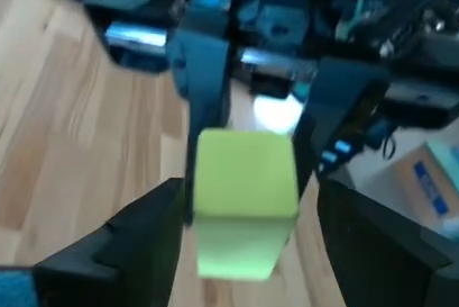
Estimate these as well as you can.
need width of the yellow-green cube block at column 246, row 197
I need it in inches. around 1.2 in
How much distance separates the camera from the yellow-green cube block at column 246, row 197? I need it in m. around 0.106 m
